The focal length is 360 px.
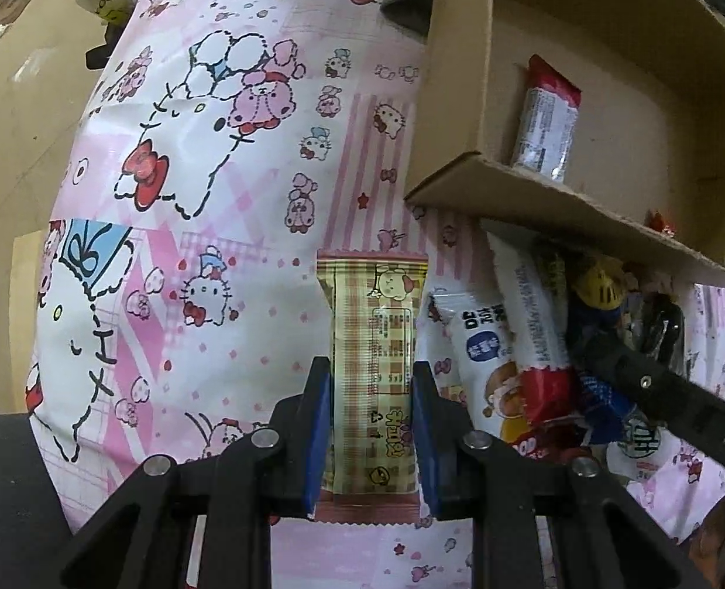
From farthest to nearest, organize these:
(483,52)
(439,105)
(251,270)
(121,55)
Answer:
(121,55) > (251,270) > (439,105) > (483,52)

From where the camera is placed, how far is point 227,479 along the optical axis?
0.065m

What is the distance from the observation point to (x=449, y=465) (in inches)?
2.89

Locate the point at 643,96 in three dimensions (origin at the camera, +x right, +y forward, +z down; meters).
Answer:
(0.230, 0.193, -0.159)

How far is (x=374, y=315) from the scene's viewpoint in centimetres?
11.5

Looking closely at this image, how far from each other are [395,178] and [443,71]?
6.6 cm

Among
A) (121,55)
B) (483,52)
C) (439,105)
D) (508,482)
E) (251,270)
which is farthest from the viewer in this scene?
(121,55)

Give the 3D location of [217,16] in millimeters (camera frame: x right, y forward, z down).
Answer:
(-106, 186, -198)

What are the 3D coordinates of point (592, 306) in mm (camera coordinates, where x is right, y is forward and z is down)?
(113, 152, 7)

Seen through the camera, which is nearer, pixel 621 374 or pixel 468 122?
pixel 468 122

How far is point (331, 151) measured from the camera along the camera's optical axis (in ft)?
0.589

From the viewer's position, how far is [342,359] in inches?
4.43

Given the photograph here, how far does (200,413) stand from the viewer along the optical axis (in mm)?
153

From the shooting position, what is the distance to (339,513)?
4.23 inches

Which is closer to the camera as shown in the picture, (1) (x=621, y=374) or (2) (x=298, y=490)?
(2) (x=298, y=490)

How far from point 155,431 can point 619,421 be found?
0.220m

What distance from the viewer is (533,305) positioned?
0.156 m

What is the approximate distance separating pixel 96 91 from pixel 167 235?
0.169m

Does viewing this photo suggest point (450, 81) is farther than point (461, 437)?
Yes

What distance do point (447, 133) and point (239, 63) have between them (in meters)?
0.154

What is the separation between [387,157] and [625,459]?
0.749 ft

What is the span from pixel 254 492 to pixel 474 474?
4.8cm

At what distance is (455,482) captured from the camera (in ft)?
0.227
